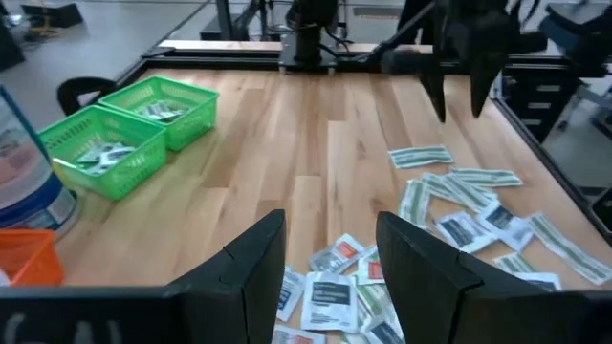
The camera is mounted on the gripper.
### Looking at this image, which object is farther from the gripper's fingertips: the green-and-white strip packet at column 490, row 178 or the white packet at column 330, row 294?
green-and-white strip packet

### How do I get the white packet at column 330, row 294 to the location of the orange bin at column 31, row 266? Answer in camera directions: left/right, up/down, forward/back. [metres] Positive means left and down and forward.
(+0.263, -0.038, -0.035)

